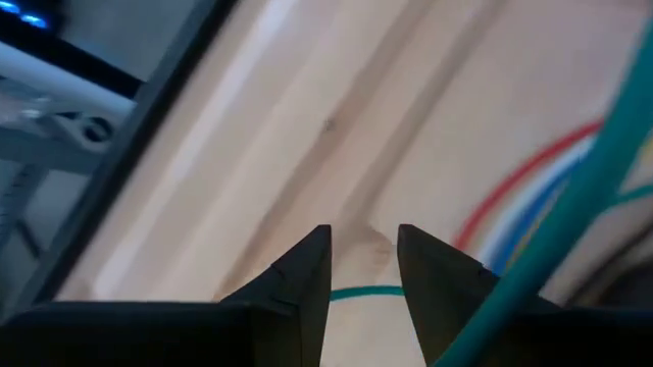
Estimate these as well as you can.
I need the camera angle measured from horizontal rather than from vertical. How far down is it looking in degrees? 64°
